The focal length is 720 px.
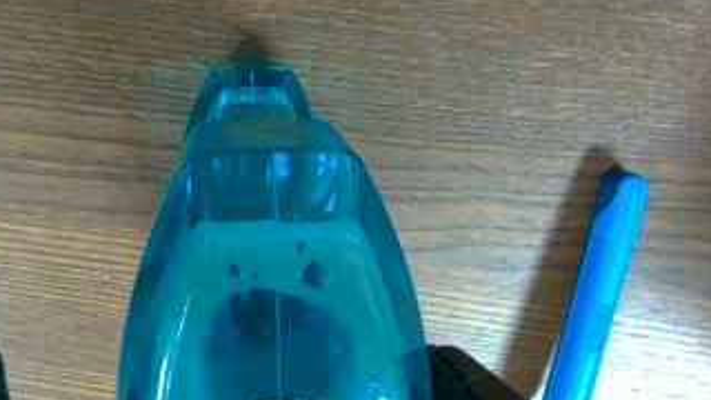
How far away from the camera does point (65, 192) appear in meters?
0.203

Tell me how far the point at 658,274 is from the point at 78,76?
0.185 meters

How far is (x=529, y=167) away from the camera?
22.7 cm

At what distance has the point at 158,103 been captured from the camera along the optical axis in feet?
0.661

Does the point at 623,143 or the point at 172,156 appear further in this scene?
the point at 623,143

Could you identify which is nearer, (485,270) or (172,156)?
(172,156)

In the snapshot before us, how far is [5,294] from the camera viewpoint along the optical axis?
0.681 feet

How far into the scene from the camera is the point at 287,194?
0.089 m

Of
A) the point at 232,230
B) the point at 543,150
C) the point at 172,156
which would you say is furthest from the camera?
the point at 543,150

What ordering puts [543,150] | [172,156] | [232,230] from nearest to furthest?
1. [232,230]
2. [172,156]
3. [543,150]

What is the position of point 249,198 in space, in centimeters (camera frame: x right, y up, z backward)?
(-1.3, 0.0, -8.7)

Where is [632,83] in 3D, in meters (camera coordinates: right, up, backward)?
(0.079, 0.035, -0.225)

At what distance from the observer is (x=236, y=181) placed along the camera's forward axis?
0.088 m

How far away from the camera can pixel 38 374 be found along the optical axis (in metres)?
0.216

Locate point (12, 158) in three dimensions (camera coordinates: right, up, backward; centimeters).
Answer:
(-10.0, 1.1, -19.7)

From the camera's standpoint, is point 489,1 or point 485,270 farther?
point 485,270

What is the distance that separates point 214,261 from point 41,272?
14.9 cm

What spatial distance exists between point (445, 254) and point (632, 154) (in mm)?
62

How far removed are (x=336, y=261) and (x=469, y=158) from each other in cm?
14.1

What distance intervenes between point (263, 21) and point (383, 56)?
3.6 centimetres

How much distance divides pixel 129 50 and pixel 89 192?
0.044 metres

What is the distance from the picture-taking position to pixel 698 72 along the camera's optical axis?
8.97 inches

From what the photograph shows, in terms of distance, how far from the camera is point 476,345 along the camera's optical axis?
0.785 ft
